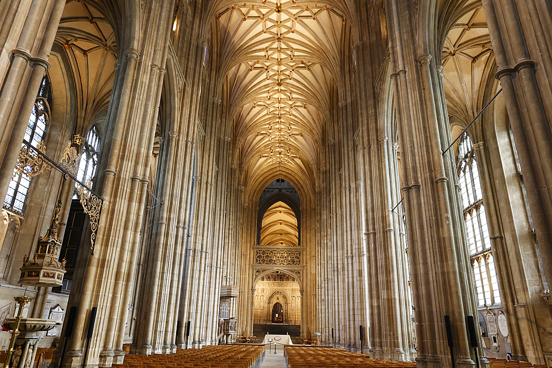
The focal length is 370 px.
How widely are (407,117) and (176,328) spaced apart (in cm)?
1316

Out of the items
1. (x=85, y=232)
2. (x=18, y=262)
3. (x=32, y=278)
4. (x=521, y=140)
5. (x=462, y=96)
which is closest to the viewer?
(x=521, y=140)

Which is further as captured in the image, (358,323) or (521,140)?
(358,323)

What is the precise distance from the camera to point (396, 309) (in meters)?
13.1

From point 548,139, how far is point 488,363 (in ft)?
17.5

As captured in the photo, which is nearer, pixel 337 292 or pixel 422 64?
pixel 422 64

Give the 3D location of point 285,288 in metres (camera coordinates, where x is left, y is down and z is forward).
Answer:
(-1.27, 13.83, 48.28)

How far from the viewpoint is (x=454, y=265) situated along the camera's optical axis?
868 cm

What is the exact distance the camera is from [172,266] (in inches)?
581

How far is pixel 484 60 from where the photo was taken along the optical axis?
55.7 ft

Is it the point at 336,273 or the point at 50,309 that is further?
the point at 336,273

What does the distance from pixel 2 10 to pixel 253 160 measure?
35.7 m

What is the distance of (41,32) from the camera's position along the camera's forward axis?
6.21 meters

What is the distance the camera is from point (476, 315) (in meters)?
8.44

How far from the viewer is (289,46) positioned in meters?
25.9

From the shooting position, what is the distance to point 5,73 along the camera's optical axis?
567 centimetres

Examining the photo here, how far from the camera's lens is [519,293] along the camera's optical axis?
15.2 m

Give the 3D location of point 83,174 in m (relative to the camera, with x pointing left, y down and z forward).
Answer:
(10.63, -0.52, 20.23)

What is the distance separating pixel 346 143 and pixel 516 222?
31.3ft

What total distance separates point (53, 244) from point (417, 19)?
1181 cm

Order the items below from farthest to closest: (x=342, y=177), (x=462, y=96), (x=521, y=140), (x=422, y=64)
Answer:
1. (x=342, y=177)
2. (x=462, y=96)
3. (x=422, y=64)
4. (x=521, y=140)

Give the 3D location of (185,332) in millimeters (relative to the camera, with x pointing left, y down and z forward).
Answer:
(4218, 6965, 17109)

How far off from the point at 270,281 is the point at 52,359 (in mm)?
41602
